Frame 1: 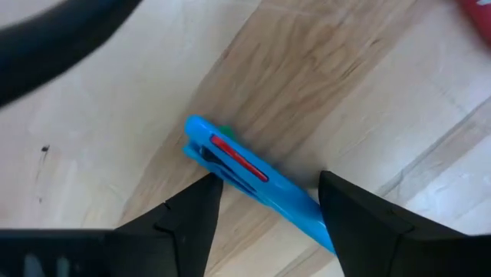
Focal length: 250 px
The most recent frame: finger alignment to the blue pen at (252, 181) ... 0.3 inches left / 0.3 inches up
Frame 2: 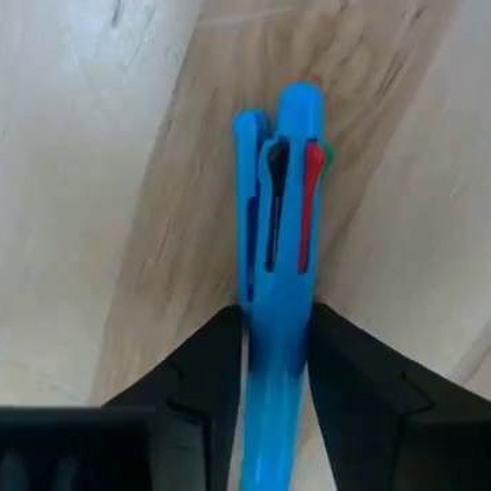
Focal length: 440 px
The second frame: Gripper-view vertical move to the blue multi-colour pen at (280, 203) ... up
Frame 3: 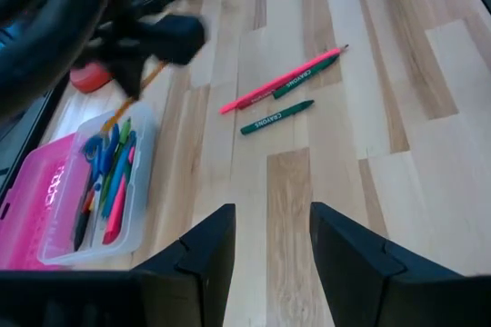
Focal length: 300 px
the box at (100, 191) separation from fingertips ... 13.0 inches
